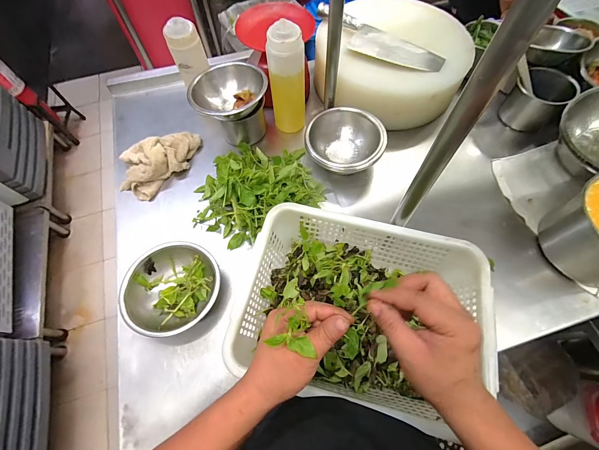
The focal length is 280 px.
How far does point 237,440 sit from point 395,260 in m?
0.361

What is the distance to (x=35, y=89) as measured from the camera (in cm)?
180.0

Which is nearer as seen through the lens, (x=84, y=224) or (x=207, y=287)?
(x=207, y=287)

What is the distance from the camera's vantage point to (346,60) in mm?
671

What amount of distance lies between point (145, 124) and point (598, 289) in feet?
3.276

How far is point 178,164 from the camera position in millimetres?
607

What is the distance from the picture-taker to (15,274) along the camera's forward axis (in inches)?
46.35

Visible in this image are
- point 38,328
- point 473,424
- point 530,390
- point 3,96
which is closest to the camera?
point 473,424

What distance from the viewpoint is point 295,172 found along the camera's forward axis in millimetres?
568

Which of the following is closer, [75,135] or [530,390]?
[530,390]

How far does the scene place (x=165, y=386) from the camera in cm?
44.6

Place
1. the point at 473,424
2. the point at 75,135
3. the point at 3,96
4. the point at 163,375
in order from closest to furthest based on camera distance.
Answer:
the point at 473,424, the point at 163,375, the point at 3,96, the point at 75,135

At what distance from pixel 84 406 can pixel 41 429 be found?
0.318m

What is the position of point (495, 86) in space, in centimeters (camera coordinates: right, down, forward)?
(15.8, -11.2, 22.7)

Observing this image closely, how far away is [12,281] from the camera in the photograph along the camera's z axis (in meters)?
1.150

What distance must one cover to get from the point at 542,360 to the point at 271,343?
920 millimetres

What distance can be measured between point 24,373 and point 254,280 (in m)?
1.098

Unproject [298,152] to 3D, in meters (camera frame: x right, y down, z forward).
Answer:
(-0.003, -0.166, 0.644)

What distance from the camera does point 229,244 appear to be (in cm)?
54.9

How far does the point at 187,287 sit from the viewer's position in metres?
0.498

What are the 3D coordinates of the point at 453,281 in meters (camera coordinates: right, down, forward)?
(0.252, 0.092, 0.461)

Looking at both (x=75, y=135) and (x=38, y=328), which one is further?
(x=75, y=135)

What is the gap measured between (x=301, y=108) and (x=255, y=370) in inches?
21.12
